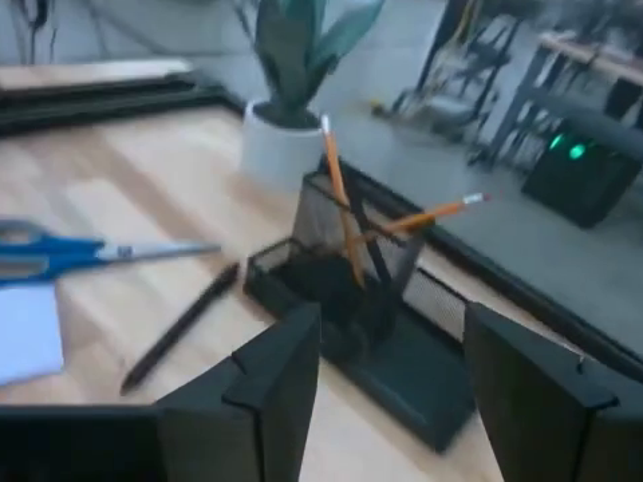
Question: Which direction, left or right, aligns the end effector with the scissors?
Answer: left

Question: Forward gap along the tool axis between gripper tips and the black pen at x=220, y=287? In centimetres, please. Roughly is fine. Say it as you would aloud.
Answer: twenty-three centimetres

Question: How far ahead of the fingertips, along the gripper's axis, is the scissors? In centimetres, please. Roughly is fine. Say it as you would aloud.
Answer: twenty-one centimetres

